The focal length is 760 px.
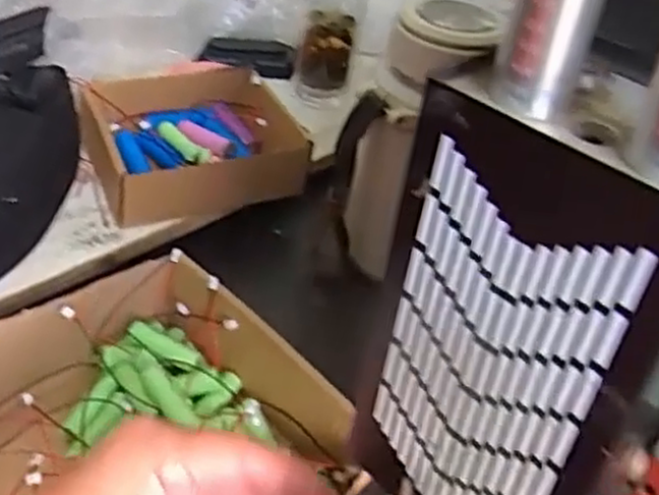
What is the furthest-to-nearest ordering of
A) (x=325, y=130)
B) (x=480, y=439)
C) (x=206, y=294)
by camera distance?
(x=325, y=130)
(x=206, y=294)
(x=480, y=439)

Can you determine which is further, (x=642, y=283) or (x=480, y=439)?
(x=480, y=439)

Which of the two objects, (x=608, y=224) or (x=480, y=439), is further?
(x=480, y=439)

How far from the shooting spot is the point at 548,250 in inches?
6.25

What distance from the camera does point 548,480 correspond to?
0.616ft

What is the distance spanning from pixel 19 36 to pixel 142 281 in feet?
0.984

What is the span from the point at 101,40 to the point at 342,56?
247 mm

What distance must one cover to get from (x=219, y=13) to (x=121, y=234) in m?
0.301

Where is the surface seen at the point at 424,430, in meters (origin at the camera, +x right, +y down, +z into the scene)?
(0.025, 0.047, 0.212)

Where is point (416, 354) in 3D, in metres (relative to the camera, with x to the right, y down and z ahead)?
(0.022, 0.026, 0.202)

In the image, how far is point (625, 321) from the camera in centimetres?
15.4

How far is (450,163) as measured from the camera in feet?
0.551

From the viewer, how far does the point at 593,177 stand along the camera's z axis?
14.5 cm

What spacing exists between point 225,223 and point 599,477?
1.604 ft

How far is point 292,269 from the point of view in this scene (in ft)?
2.086

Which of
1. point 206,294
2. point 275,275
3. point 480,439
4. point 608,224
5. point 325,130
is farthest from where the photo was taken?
point 325,130

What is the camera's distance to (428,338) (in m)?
0.196

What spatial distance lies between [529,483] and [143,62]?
638 mm

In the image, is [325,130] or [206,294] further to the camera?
[325,130]

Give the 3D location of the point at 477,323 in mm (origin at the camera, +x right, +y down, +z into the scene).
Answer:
(34, 17, 182)

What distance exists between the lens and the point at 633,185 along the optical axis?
0.141 meters

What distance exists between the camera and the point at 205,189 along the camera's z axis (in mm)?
599

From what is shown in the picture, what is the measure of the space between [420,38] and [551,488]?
378mm
